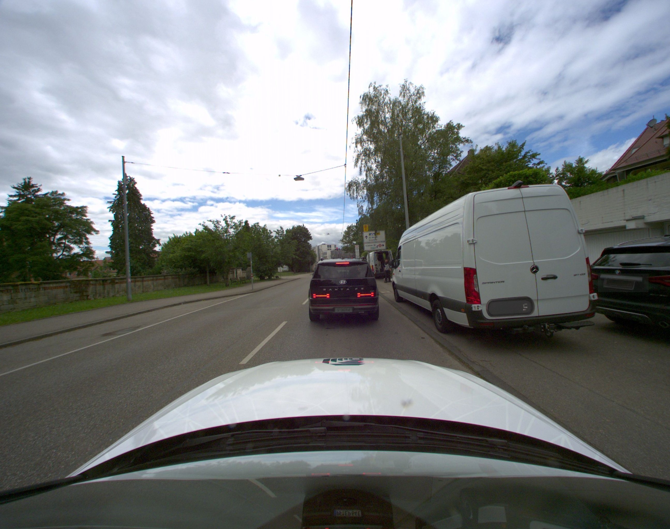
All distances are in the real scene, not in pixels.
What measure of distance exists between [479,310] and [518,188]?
2026 millimetres

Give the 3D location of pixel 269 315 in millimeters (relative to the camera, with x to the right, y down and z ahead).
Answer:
(-2191, 1622, 7839)

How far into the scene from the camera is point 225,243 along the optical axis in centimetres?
2170

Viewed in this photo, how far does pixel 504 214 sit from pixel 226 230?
72.7 ft

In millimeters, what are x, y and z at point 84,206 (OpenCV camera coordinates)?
(-40352, -8796, 39591)

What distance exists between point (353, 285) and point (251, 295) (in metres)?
11.9

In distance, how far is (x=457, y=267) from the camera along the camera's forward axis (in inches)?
169

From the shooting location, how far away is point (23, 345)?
260 inches

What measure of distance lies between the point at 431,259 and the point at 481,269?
1573mm

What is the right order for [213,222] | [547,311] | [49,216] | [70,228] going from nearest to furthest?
[547,311] → [213,222] → [49,216] → [70,228]

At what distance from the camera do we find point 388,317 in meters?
7.16

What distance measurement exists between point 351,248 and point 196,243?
135 feet

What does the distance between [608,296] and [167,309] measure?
49.8 ft

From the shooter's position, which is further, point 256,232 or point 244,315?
point 256,232

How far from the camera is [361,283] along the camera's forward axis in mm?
6147

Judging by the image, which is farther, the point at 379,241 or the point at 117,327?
the point at 379,241

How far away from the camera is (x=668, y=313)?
11.9ft

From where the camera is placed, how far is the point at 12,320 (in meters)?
9.24

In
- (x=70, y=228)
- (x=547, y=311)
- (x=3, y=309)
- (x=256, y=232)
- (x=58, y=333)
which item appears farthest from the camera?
(x=70, y=228)

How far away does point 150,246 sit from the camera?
46933 mm

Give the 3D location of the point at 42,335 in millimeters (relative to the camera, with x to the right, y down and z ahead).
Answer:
(-8512, 2043, 7173)

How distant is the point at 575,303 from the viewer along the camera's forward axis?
154 inches

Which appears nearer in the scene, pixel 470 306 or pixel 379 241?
pixel 470 306
